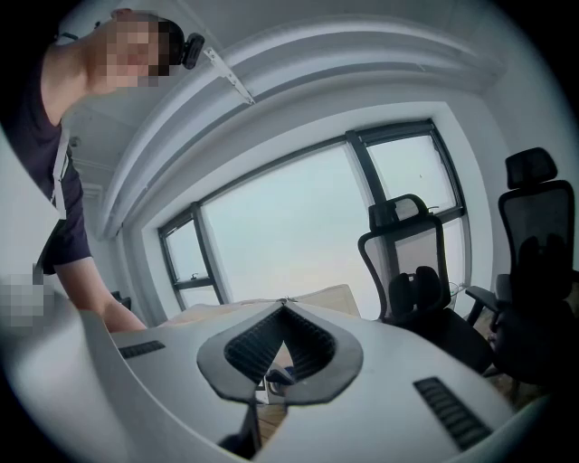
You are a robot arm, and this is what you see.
**Looking from the camera, how much further away is the surface at (207, 266) than the surface at (406, 198) (millimetres)? Roughly is fine.**
About 618 millimetres

**How far are the surface at (276, 246) and the surface at (293, 237) from each other (millimetres)? Roughly is fine.**
About 169 millimetres

**What's the distance between the surface at (353, 273) and the surface at (173, 257) (millimetres)? Roughly is fine.**
About 2096 millimetres

**What's the distance from my viewpoint to the surface at (173, 257) (millimetres)? Roughly is fine.**
About 1469 millimetres

**Give me the depth of the surface at (275, 167). (in millimetres) Roughly is fine.**
About 1077 millimetres

**Depth to the surface at (353, 273), please. (in millimetres) Roughly is fine.**
About 1035 millimetres

**What's the camera's distance to the surface at (293, 237) (millimetres)? Roughly is fine.**
About 1116 millimetres

